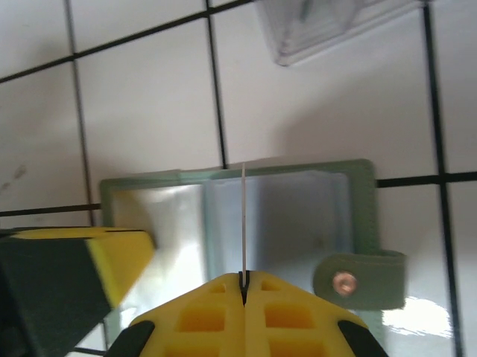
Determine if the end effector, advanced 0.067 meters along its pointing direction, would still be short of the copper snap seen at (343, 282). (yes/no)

No.

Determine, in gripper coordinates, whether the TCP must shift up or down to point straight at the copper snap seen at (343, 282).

Down.

